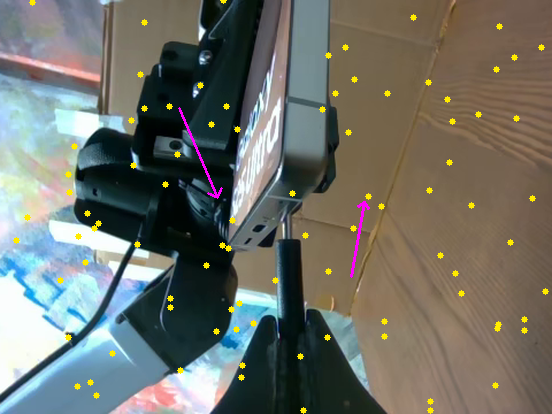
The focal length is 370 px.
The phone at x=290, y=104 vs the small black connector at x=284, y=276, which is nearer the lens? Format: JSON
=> {"result": "phone"}
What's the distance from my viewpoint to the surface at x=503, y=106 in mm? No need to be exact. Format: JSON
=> {"result_mm": 421}
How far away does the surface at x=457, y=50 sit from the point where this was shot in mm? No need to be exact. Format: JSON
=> {"result_mm": 576}
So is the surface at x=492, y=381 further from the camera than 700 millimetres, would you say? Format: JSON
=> {"result": false}
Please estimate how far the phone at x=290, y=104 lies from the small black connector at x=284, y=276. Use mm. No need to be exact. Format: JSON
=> {"result_mm": 43}
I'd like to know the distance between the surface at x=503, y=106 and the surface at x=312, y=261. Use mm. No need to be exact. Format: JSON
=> {"result_mm": 514}
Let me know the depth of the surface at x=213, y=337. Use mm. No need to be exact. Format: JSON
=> {"result_mm": 249}
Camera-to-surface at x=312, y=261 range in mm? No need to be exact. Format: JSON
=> {"result_mm": 839}
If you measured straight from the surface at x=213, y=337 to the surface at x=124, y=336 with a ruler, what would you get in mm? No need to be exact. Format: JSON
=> {"result_mm": 58}
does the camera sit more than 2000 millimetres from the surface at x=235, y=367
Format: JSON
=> {"result": false}
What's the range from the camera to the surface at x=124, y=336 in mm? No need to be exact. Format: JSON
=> {"result_mm": 246}
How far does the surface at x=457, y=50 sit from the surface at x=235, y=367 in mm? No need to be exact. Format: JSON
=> {"result_mm": 844}
